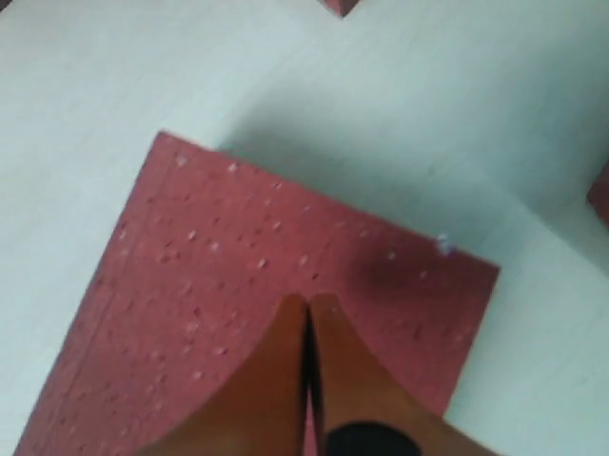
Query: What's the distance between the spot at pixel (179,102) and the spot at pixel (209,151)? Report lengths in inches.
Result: about 2.8 in
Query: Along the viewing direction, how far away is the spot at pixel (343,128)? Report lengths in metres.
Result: about 0.202 m
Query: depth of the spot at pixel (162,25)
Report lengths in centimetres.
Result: about 21.5 cm
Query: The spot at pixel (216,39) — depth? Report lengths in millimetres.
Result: about 211 mm
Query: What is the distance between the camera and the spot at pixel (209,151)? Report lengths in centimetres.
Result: about 15.0 cm
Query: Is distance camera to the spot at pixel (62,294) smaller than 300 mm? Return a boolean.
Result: true
